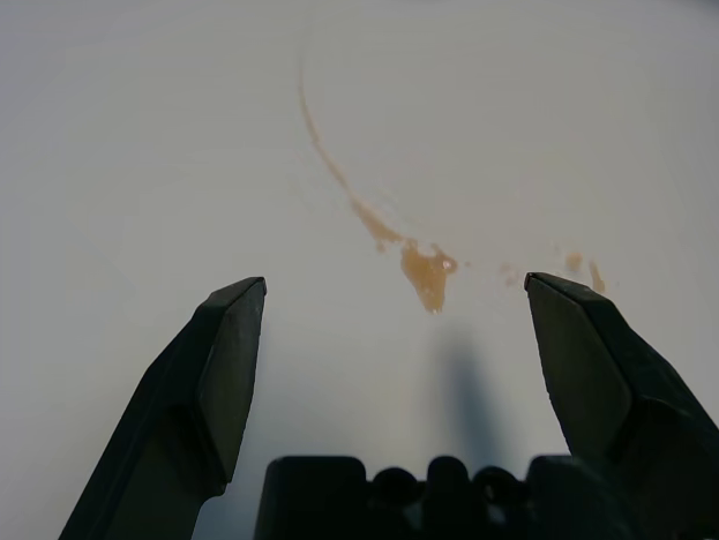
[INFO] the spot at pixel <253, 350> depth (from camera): 11.5cm
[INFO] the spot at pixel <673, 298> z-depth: 20.0cm
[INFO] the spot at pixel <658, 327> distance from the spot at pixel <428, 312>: 9.7cm
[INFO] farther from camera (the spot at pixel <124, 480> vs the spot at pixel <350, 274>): the spot at pixel <350, 274>
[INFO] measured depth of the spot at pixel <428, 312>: 19.3cm
